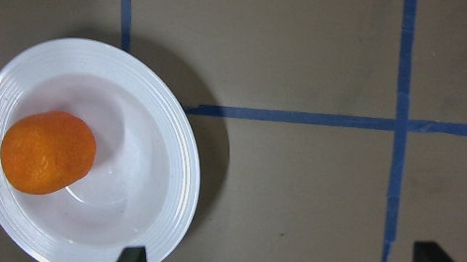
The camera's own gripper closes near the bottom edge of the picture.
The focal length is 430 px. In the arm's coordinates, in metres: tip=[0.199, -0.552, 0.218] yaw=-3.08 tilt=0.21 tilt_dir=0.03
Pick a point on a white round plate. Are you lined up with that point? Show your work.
White round plate: pixel (136, 199)
Where the gripper would land: (314, 142)
Gap right in the image ≈ -0.166 m
Gap up in the image ≈ -0.058 m
Image right, in the arm's axes = (cos(yaw), sin(yaw)) = (cos(-3.08), sin(-3.08)) = (-0.998, -0.062)
Image up, in the arm's axes = (-sin(yaw), cos(yaw)) = (0.062, -0.998)
Move = gap right × image right + gap up × image up = -0.166 × (-0.998, -0.062) + (-0.058) × (0.062, -0.998) = (0.162, 0.068) m
Target = tip + move = (0.199, -0.552) + (0.162, 0.068) = (0.361, -0.484) m
Length of the move = √(0.162² + 0.068²) = 0.176 m
Lined up (within 0.02 m)? 0.176 ≥ 0.02, so no
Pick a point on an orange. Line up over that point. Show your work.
Orange: pixel (49, 148)
Where the gripper would land: (314, 142)
Gap right in the image ≈ -0.205 m
Gap up in the image ≈ 0.005 m
Image right, in the arm's axes = (cos(yaw), sin(yaw)) = (cos(-3.08), sin(-3.08)) = (-0.998, -0.062)
Image up, in the arm's axes = (-sin(yaw), cos(yaw)) = (0.062, -0.998)
Move = gap right × image right + gap up × image up = -0.205 × (-0.998, -0.062) + 0.005 × (0.062, -0.998) = (0.205, 0.008) m
Target = tip + move = (0.199, -0.552) + (0.205, 0.008) = (0.404, -0.544) m
Length of the move = √(0.205² + 0.008²) = 0.205 m
Lined up to begin with (within 0.02 m)? 0.205 ≥ 0.02, so no
